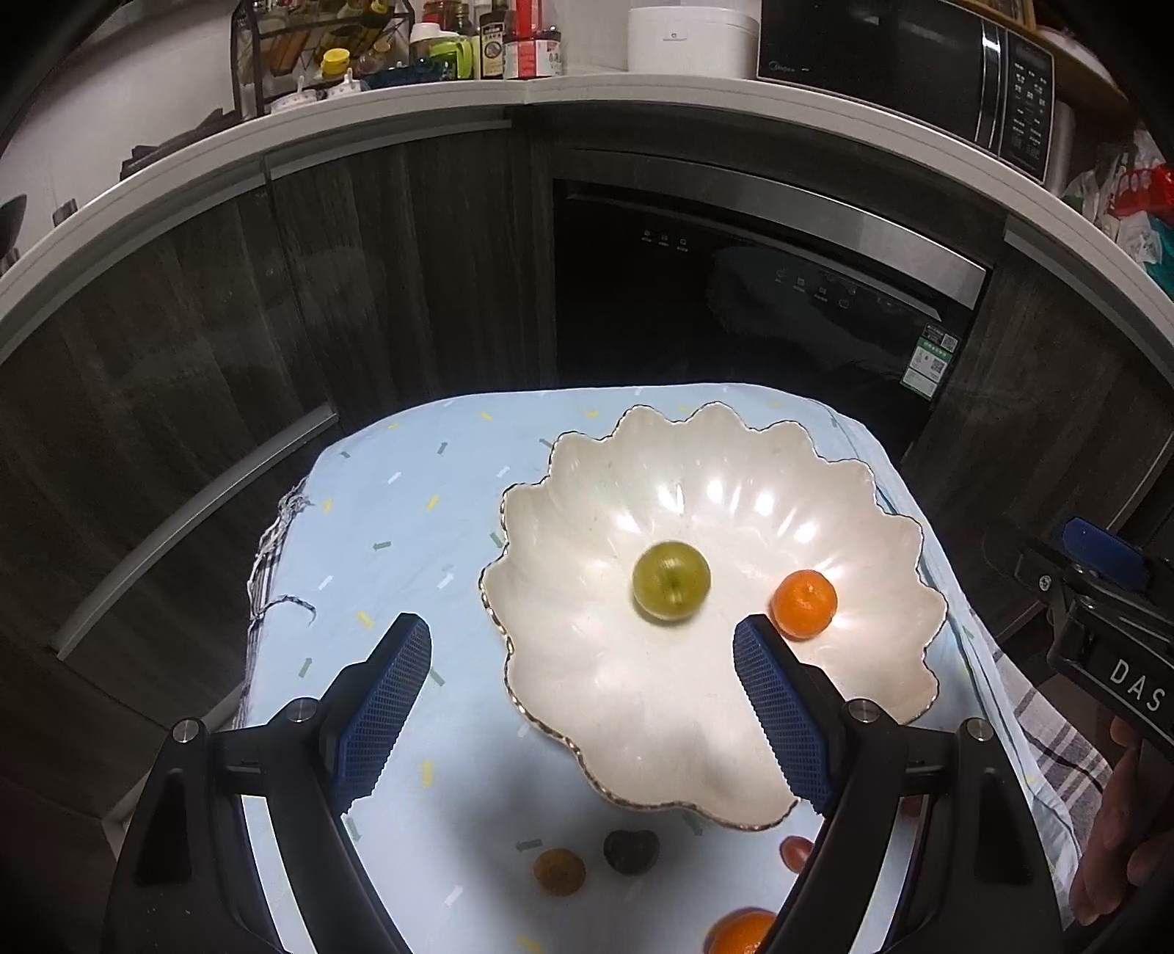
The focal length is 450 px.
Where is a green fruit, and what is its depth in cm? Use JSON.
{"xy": [671, 582], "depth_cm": 25.6}
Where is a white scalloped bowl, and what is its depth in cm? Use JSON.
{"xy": [587, 661], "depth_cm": 25.6}
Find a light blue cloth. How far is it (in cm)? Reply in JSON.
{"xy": [395, 529], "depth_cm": 33.0}
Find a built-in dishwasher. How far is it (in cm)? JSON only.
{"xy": [734, 309], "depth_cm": 51.6}
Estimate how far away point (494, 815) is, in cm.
20.0
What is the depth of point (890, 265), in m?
0.340
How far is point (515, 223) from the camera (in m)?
0.604
